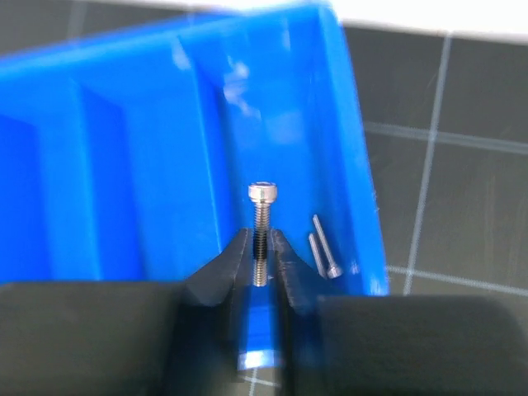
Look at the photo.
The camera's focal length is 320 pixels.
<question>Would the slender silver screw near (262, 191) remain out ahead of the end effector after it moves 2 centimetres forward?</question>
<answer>No</answer>
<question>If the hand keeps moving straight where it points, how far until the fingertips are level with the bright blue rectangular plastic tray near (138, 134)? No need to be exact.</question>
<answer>13 centimetres</answer>
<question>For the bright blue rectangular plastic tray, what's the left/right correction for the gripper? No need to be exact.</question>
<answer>10 centimetres to the left</answer>
